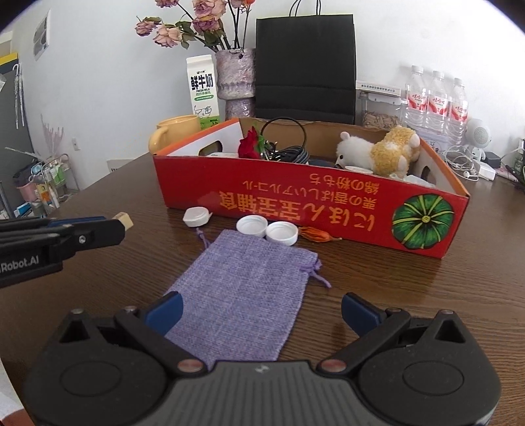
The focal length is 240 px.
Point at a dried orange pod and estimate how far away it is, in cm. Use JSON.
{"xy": [317, 234], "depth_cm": 21.8}
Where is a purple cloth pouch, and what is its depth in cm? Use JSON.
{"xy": [243, 295], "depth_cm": 17.5}
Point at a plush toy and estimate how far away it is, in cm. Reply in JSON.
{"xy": [381, 154], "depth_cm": 28.8}
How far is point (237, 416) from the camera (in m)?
0.039
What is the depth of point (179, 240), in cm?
23.6
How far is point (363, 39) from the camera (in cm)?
44.5
